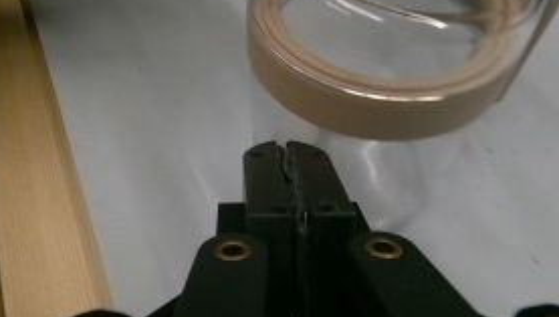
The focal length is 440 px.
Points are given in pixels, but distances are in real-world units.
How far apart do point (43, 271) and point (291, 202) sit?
143 millimetres

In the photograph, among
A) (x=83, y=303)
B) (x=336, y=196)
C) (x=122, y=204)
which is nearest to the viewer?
(x=336, y=196)

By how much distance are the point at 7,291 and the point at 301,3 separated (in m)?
0.161

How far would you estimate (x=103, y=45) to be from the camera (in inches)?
9.62

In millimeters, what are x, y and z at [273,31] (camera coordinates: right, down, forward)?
(-2, -35, 120)

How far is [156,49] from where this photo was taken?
244 mm

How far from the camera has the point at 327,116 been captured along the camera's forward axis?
0.380ft

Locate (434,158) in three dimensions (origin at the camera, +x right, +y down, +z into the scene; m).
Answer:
(0.072, 0.000, 0.211)

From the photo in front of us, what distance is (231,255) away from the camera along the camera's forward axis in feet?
0.237

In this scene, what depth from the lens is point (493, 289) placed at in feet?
0.587

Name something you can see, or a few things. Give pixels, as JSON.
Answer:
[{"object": "jar", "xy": [404, 57]}]

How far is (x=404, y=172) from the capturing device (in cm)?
20.6

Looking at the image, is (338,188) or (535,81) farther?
(535,81)

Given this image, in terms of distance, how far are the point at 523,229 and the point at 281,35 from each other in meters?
0.142

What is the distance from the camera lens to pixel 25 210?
191 millimetres

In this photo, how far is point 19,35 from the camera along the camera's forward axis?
24.9cm

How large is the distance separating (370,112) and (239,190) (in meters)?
0.099

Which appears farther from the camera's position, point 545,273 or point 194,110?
point 194,110
